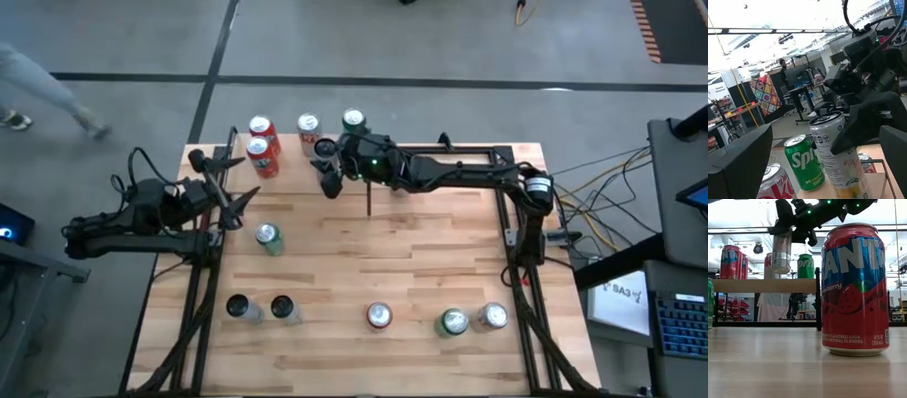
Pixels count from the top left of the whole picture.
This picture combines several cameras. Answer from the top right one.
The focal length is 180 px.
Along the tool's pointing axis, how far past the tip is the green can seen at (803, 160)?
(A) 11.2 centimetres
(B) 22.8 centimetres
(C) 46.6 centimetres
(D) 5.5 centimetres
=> B
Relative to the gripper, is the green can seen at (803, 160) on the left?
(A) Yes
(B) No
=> A
